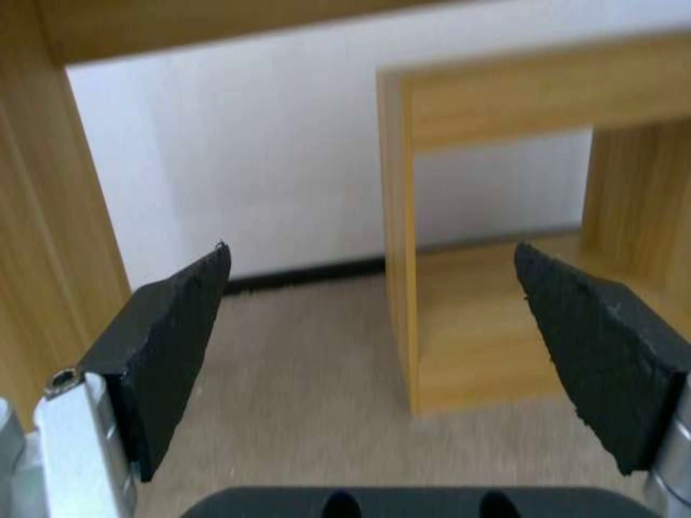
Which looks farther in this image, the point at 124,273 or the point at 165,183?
the point at 165,183

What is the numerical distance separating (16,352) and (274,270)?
659 millimetres

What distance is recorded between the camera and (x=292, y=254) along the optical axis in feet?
3.681

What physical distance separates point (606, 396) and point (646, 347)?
1.6 centimetres

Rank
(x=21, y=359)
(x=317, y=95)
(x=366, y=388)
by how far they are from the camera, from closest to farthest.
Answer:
(x=21, y=359) < (x=366, y=388) < (x=317, y=95)

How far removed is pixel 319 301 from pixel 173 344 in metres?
0.980

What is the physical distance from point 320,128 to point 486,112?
57.0 centimetres

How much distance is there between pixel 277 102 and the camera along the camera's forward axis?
0.987 m

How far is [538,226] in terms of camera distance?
1.105m

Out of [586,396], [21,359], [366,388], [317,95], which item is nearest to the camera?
[586,396]

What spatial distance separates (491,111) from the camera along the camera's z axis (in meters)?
0.533

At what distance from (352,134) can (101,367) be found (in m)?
0.991

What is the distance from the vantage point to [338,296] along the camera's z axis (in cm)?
106.8

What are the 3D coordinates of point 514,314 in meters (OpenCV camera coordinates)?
(0.355, 0.095, 0.741)

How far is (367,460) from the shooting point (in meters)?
0.633

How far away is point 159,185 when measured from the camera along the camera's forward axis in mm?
1047

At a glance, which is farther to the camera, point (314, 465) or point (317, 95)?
point (317, 95)

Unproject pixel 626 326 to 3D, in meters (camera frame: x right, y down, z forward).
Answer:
(0.064, 0.012, 0.079)

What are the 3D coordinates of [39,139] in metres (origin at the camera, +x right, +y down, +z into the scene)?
(-0.554, -0.156, 0.624)

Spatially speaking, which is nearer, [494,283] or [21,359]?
[21,359]

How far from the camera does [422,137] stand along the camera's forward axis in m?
0.545

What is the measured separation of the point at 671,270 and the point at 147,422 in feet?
3.129

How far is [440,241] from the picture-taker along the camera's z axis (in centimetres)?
111.2
